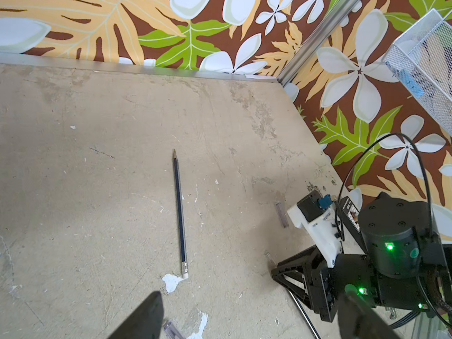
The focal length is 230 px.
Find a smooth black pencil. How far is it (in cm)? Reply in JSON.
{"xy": [175, 162], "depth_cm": 37.2}
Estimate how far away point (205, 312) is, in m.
0.297
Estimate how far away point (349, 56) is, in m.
0.663
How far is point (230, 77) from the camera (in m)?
0.605
